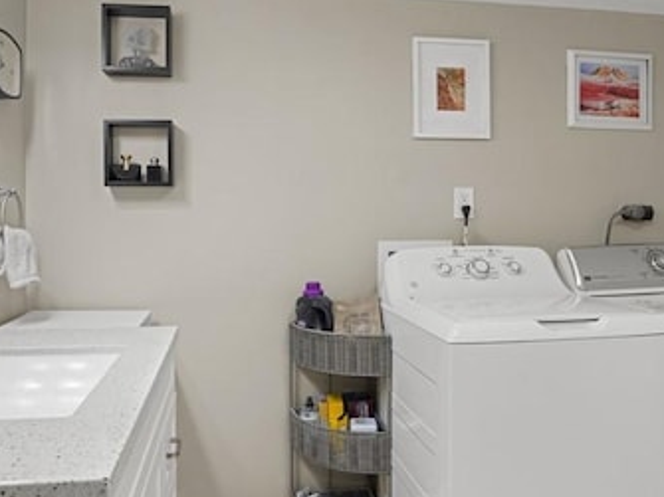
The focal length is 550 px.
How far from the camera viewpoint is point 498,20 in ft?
7.81

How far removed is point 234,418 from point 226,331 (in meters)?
0.35

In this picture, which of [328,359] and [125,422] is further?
[328,359]

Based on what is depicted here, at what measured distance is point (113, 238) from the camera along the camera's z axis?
83.3 inches

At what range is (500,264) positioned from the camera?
6.99 feet

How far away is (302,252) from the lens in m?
2.25

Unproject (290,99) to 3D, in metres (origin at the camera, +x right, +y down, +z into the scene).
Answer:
(-0.17, -0.60, 2.21)

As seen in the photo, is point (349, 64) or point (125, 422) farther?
point (349, 64)

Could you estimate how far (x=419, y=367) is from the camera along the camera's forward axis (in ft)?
5.64

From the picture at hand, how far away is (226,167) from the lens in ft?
7.12

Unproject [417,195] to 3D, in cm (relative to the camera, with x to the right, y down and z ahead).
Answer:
(35, -23, 233)

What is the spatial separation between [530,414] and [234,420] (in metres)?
1.18

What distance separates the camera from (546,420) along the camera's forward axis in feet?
5.04

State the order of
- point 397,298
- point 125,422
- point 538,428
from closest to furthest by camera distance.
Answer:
point 125,422, point 538,428, point 397,298

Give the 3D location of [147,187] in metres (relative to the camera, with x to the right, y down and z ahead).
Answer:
(-0.71, -0.24, 2.10)

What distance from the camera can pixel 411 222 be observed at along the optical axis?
7.65 feet

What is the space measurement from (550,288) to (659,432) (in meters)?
0.65

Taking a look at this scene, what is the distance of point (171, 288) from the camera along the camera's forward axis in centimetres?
216

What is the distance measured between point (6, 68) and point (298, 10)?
1.10 metres

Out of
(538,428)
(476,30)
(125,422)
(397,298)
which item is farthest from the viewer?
(476,30)

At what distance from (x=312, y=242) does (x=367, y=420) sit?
713 millimetres

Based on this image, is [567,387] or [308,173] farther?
[308,173]

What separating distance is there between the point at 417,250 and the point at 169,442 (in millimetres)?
1090
